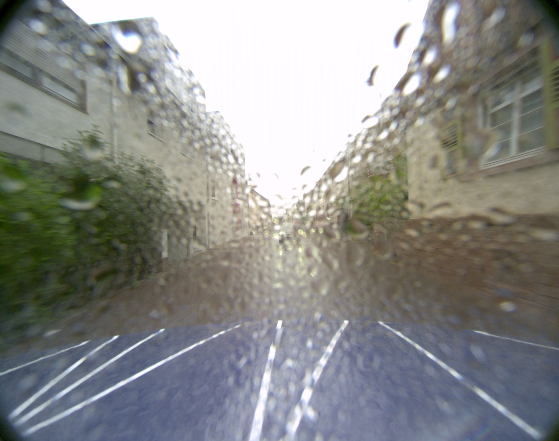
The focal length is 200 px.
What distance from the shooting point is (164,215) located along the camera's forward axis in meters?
4.95

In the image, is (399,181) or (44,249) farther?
(399,181)

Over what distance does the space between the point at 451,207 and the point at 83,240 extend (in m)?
7.61

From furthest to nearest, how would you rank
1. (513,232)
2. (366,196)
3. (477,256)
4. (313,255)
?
(366,196) > (313,255) > (477,256) > (513,232)

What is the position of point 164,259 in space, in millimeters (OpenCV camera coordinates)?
(-3375, 1074, 5714)

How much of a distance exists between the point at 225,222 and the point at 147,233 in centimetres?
973

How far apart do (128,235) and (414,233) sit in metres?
7.10

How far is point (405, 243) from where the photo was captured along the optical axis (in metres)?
5.61

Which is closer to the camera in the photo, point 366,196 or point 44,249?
point 44,249

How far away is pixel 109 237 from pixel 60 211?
92 cm

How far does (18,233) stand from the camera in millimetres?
2365

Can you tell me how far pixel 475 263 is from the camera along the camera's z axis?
3.56 m

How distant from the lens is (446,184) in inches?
163

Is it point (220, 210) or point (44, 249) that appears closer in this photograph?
point (44, 249)

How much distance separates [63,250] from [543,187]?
22.5ft

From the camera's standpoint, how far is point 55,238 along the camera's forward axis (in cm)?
278

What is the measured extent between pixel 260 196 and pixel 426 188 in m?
26.5

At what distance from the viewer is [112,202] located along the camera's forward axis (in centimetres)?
409

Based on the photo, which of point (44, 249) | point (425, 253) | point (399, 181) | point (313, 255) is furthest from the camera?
point (313, 255)

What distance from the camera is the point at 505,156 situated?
3.32 m

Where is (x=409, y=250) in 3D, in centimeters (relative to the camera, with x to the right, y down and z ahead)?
(355, 77, 543)

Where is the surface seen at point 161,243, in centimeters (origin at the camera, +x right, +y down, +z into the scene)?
(-340, 58, 562)

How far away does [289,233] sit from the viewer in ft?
50.8
